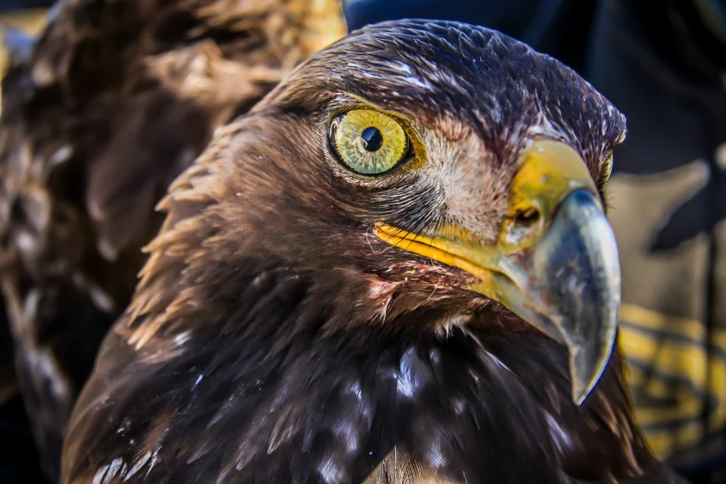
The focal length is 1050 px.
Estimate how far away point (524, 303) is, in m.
0.219
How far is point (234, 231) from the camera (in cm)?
26.2
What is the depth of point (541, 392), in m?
0.262
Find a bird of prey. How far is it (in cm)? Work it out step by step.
Location: (381, 285)
Edge pixels: (66, 438), (622, 136)
Size in pixels = √((622 − 66)² + (438 − 136)²) = 633 px
Actual size ≈ 15.0 cm
Distance = focal length × actual size / size in pixels = 1050 × 15.0 / 633 = 24.9 cm
